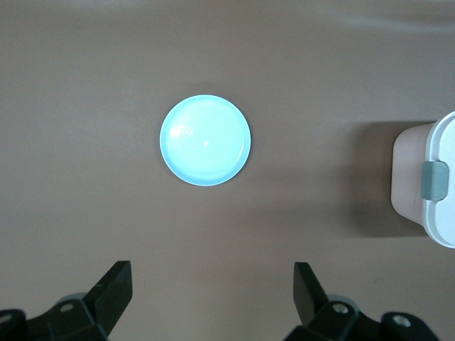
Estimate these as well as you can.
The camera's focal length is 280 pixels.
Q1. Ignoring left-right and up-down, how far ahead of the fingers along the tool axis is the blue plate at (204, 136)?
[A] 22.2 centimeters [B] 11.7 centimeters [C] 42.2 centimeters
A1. C

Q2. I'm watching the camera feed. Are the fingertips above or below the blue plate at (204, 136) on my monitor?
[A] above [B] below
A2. B

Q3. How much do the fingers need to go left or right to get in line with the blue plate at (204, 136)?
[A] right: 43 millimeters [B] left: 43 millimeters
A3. B

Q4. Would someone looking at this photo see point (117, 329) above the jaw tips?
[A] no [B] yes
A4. A

